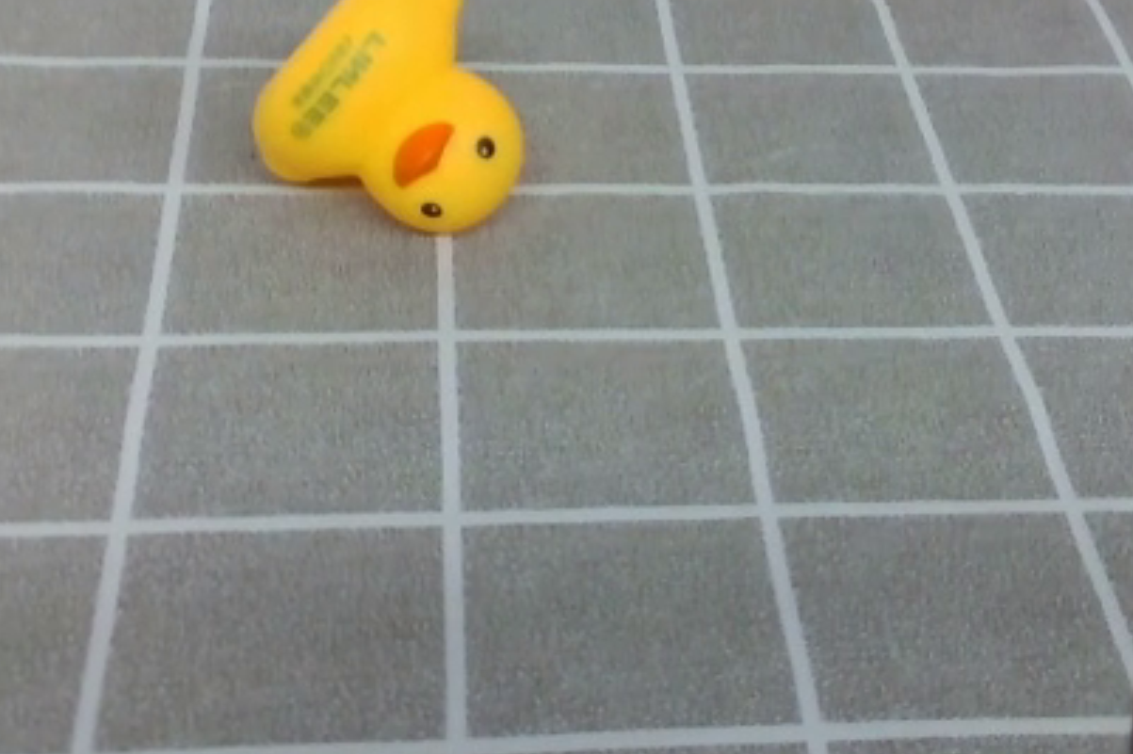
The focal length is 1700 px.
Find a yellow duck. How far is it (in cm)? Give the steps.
Pixel: (374, 105)
Opposite edges: (315, 31), (504, 196)
Span in pixels = √((504 - 315)² + (196 - 31)²) = 251 px
Actual span ≈ 4.3 cm
Depth = focal length · actual span / span in pixels = 1700 · 4.3 / 251 = 29.1 cm
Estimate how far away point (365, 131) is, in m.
0.294
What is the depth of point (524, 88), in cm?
35.1
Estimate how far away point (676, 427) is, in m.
0.282
